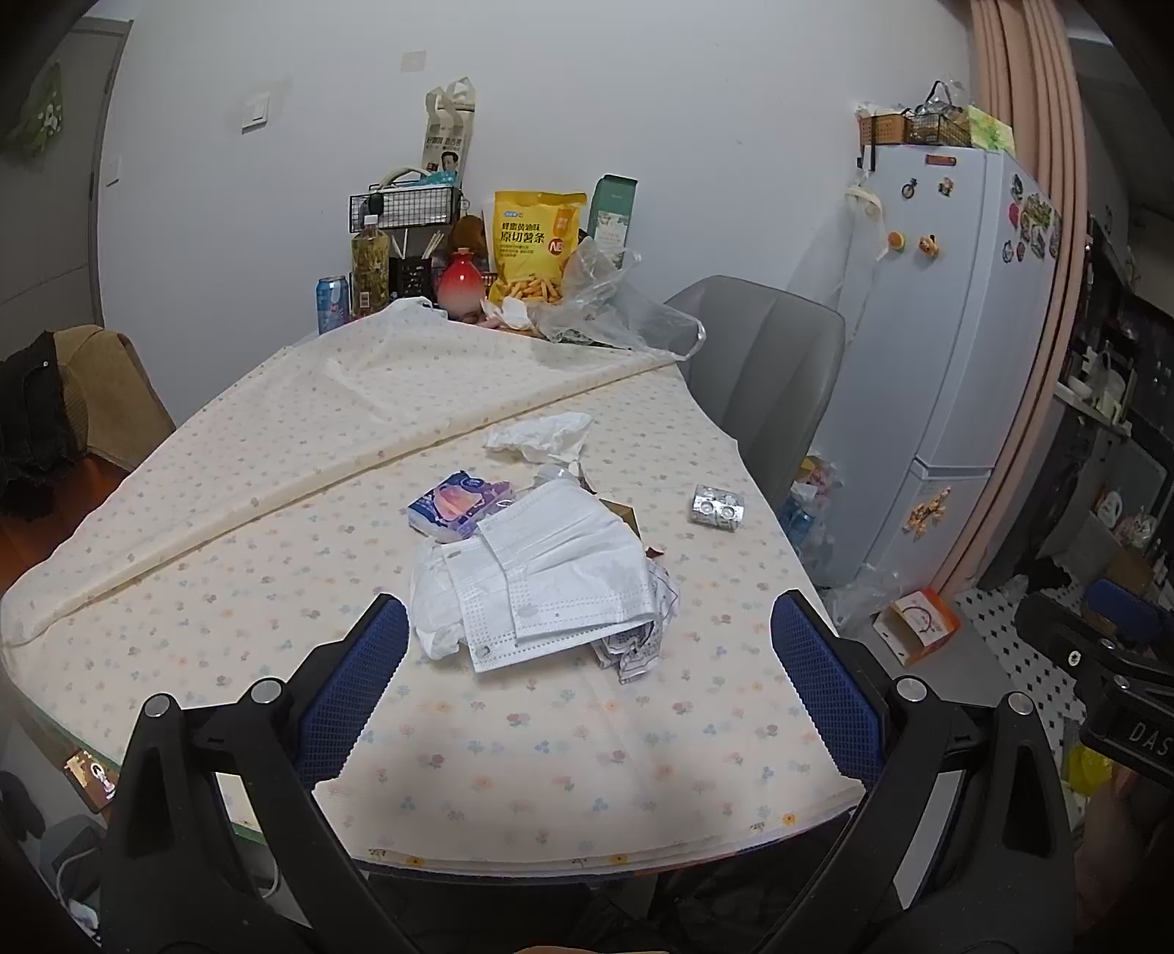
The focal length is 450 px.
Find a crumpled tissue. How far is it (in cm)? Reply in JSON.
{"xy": [540, 435], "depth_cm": 40.3}
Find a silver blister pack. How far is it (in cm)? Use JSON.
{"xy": [716, 507], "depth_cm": 35.7}
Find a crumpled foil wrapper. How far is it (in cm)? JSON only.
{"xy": [639, 646], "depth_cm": 22.6}
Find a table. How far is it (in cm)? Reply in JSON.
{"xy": [221, 588], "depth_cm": 23.2}
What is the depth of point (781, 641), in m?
0.102
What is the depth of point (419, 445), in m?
0.413
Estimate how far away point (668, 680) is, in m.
0.237
